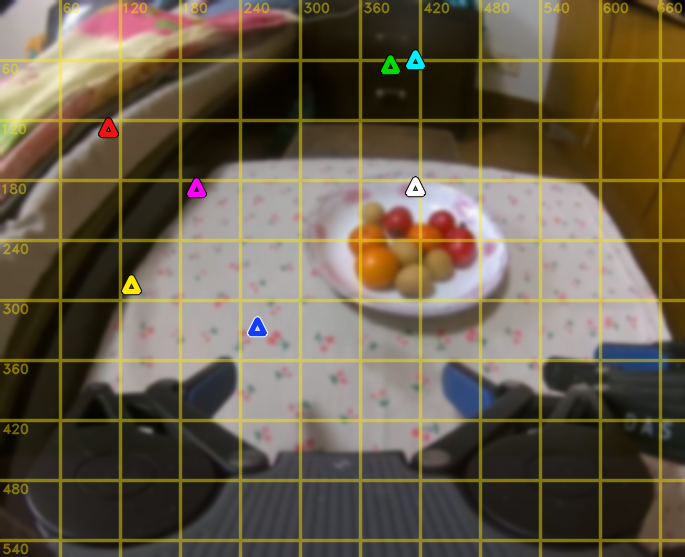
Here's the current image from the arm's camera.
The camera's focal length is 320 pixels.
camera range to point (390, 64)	82 centimetres.
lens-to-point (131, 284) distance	27 centimetres.
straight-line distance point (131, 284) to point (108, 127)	17 centimetres.
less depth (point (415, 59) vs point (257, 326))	Point (257, 326).
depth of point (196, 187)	40 centimetres.
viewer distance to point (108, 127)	23 centimetres.
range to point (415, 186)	33 centimetres.
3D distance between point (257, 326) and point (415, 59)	97 centimetres.
